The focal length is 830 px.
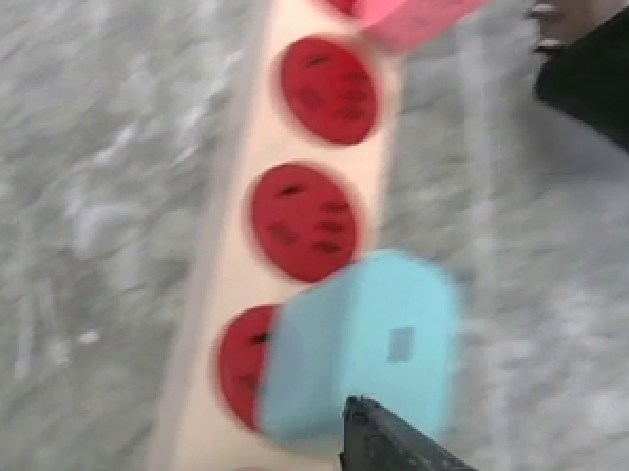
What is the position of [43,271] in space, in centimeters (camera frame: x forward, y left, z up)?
(23.0, 7.8, -1.0)

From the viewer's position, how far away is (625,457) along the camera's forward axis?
30.2 centimetres

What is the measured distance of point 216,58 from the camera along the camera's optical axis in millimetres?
280

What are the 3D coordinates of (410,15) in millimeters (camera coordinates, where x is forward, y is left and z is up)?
(245, -26, 61)

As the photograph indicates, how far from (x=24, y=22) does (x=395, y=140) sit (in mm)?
132

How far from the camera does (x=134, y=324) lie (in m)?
0.237

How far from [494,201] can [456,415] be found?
8.1 cm

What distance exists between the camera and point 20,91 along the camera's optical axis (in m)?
0.245

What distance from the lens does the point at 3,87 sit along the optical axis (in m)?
0.243

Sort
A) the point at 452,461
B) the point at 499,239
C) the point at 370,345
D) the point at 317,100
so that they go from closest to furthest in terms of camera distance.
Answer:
1. the point at 452,461
2. the point at 370,345
3. the point at 317,100
4. the point at 499,239

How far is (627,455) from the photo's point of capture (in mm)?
303

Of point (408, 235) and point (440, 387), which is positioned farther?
point (408, 235)

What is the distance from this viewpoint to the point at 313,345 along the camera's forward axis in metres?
0.196

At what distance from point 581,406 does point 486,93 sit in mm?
120

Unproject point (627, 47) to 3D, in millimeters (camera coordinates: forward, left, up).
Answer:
(263, -90, 54)

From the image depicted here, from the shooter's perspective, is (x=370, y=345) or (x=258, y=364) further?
(x=258, y=364)

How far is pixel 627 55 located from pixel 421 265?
0.366 ft

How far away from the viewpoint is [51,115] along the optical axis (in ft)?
0.810

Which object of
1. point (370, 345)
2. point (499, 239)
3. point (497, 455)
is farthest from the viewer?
point (499, 239)

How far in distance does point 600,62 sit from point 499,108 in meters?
0.060

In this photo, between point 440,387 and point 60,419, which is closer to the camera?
point 440,387

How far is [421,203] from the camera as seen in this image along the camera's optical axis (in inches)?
11.72

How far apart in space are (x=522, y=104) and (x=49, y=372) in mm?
207
